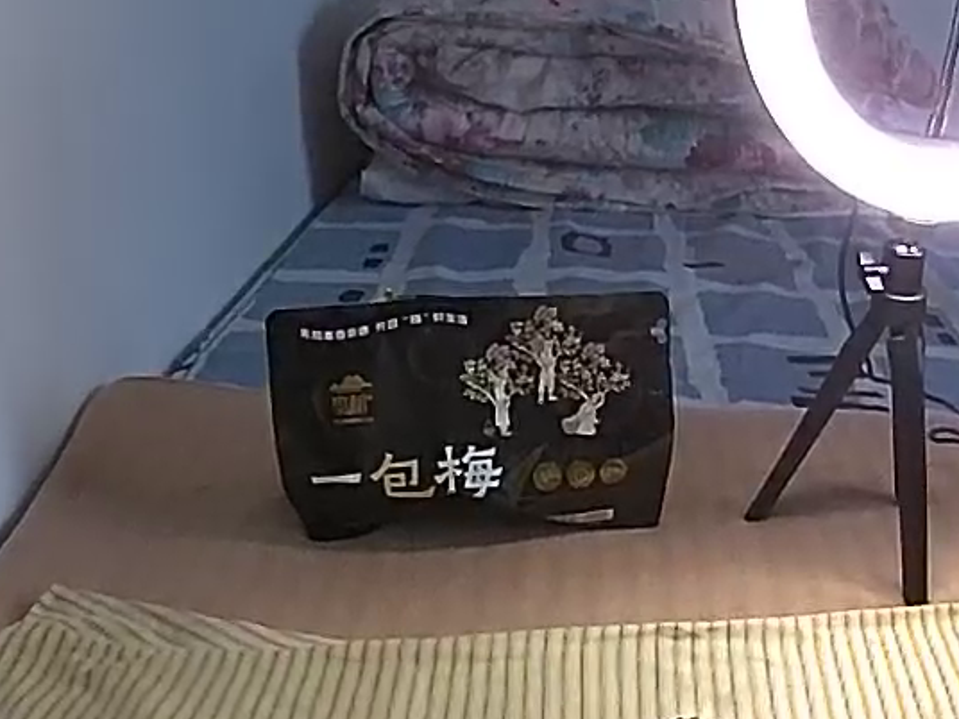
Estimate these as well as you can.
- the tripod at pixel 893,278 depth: 592mm
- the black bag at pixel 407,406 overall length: 235mm
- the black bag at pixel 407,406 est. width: 126mm
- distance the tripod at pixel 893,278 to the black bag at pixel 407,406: 288mm
